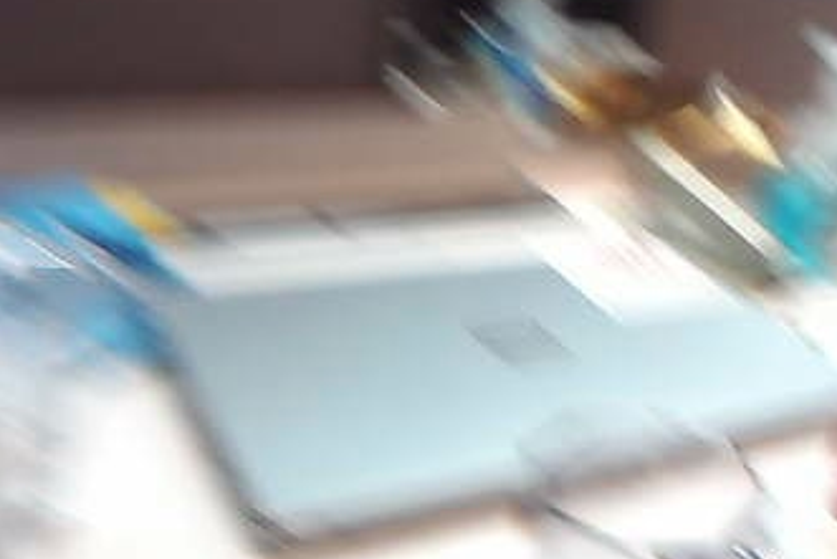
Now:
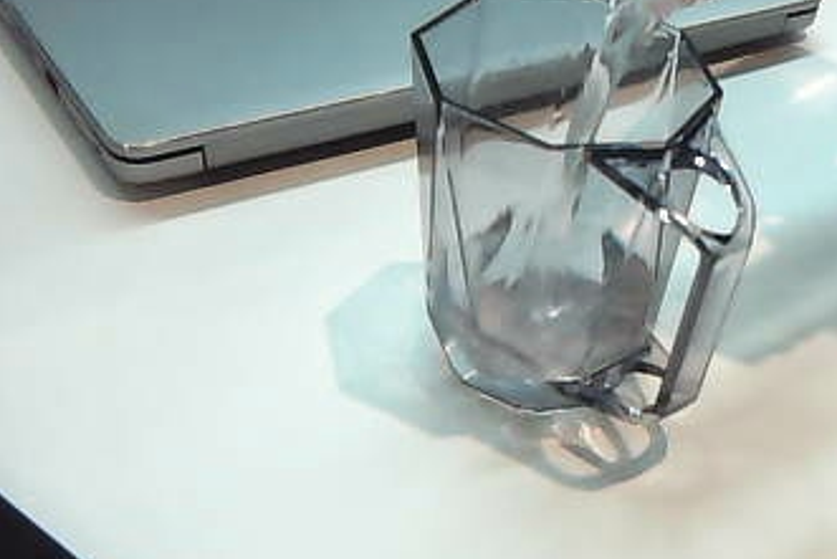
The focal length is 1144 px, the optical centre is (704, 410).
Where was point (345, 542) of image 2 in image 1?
out of view
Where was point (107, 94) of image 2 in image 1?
[274, 478]
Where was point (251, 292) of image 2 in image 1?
out of view
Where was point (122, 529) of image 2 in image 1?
out of view
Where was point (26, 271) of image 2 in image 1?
out of view
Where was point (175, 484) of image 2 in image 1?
out of view
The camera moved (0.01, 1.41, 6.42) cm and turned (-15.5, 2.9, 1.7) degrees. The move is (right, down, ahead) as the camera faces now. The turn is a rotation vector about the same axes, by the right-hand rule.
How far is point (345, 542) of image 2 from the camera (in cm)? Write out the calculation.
Same point in image 1: out of view, so can't triangulate
Depth by eye: about 30.9 cm
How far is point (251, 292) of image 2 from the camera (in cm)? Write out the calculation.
Same point in image 1: out of view, so can't triangulate
Depth by eye: about 36.7 cm
